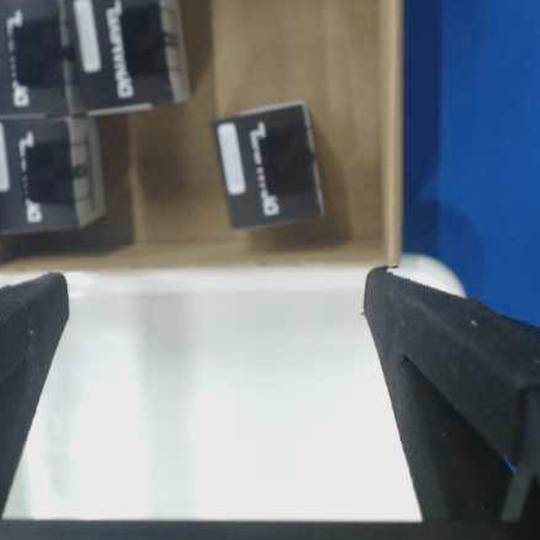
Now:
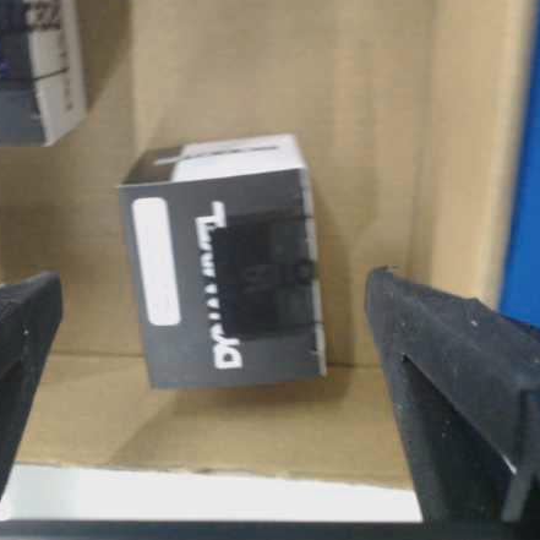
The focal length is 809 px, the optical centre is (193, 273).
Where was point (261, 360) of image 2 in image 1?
[288, 209]
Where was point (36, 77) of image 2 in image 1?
[168, 68]
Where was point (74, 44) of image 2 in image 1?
[184, 59]
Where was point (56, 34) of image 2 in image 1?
[176, 50]
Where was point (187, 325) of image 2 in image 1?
[249, 191]
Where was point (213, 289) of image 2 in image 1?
[260, 170]
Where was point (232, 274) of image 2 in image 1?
[270, 161]
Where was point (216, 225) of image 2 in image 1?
[261, 136]
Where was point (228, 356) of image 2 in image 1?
[271, 207]
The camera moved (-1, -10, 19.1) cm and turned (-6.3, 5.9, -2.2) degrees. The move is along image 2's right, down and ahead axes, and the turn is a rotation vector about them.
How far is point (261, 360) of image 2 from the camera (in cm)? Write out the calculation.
Same point in image 1: (288, 209)
Lens distortion: small
Without the rotation = (288, 209) rotated by (6.3, -5.9, 2.2) degrees = (209, 121)
Disparity in y = 121 − 360 = -239 px
Pixels from centre = 121 − 273 = -152 px
Depth = (focal length × move down − pixels from centre × move ahead) ÷ disparity = (809 × (-10) − (-152) × 19.1) ÷ (-239) = (-8090 − (-2903.2)) ÷ (-239) = -5186.8 ÷ (-239) = 21.7 cm
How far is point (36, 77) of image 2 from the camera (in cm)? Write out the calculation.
Same point in image 1: (168, 68)
Lens distortion: small
Without the rotation = (168, 68) rotated by (6.3, -5.9, 2.2) degrees = (92, -34)
Disparity in y = -34 − 77 = -111 px
Pixels from centre = -34 − 273 = -307 px
Depth = (focal length × move down − pixels from centre × move ahead) ÷ disparity = (809 × (-10) − (-307) × 19.1) ÷ (-111) = (-8090 − (-5863.7)) ÷ (-111) = -2226.3 ÷ (-111) = 20.1 cm
